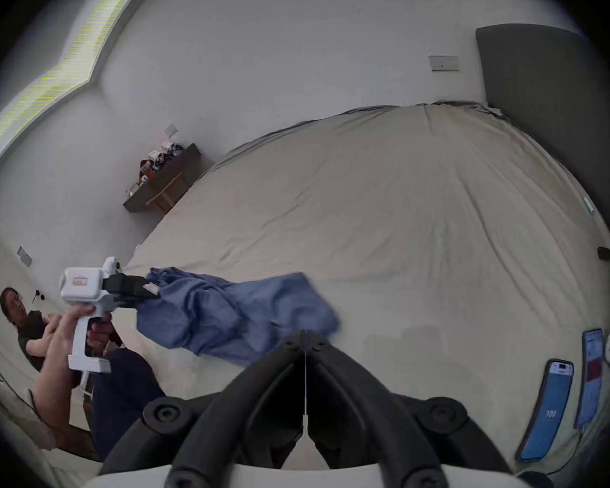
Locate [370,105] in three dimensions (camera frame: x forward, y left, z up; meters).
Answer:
(0.996, -0.401, 0.861)

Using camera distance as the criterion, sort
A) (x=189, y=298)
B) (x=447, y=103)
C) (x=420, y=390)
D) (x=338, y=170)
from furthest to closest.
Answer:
(x=447, y=103) > (x=338, y=170) > (x=189, y=298) > (x=420, y=390)

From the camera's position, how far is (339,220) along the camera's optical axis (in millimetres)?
442

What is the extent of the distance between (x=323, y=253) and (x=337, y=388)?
0.339 meters

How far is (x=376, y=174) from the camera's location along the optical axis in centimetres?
51.3

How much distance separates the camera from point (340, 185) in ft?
1.762

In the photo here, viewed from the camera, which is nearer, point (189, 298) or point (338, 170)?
point (189, 298)

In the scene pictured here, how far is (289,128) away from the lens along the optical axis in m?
1.256

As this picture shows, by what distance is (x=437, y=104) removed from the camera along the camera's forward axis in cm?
80.4

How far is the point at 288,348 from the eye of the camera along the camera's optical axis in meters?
0.085

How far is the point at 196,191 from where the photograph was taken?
1129 millimetres

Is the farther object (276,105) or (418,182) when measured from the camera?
(276,105)

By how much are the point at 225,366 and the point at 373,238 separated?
14.61 inches

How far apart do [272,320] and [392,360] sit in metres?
0.194

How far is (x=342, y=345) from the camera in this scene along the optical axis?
26.2 cm

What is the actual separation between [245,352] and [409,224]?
0.383m

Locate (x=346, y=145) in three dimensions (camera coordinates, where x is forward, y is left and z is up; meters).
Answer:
(0.723, -0.165, 0.394)

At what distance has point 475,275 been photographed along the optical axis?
23.9cm

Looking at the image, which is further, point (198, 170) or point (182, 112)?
point (198, 170)

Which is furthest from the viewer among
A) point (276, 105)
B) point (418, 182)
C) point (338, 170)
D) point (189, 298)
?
point (276, 105)

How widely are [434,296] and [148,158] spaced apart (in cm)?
218.7

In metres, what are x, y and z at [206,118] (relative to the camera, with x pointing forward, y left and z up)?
(1.330, 0.829, 1.065)

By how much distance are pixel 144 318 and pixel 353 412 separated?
37.8cm
